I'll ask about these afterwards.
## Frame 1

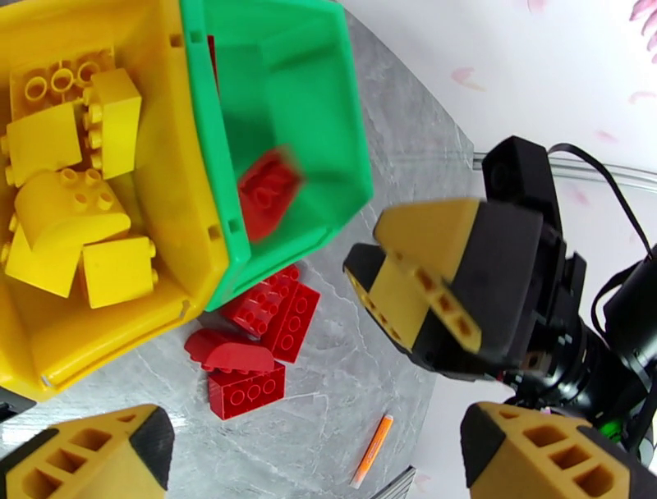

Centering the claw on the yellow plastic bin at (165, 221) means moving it 3 inches left and 1 inch up.
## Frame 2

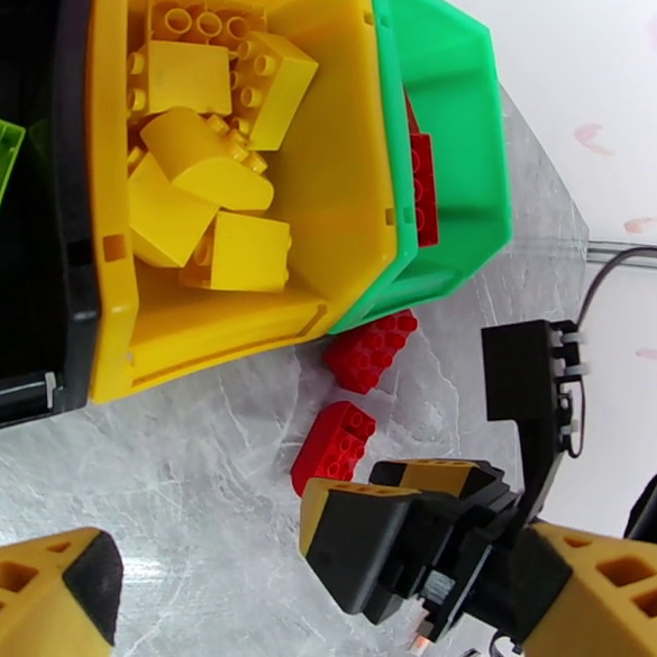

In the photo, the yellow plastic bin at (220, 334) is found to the left of the gripper.
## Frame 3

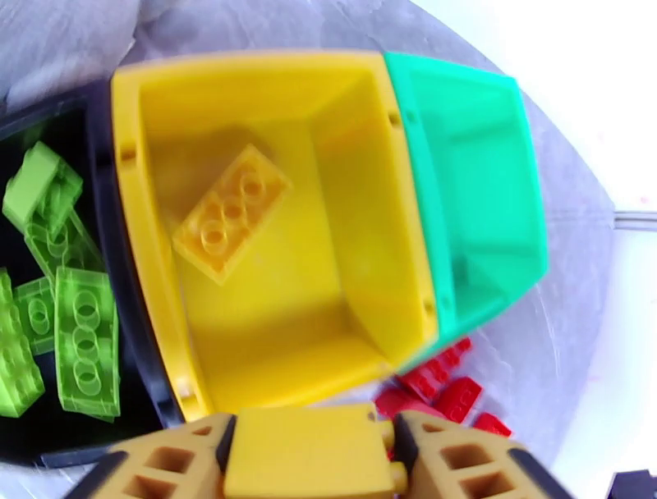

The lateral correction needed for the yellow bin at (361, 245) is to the right.
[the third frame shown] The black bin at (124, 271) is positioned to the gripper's left.
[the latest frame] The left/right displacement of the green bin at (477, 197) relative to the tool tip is 5 inches right.
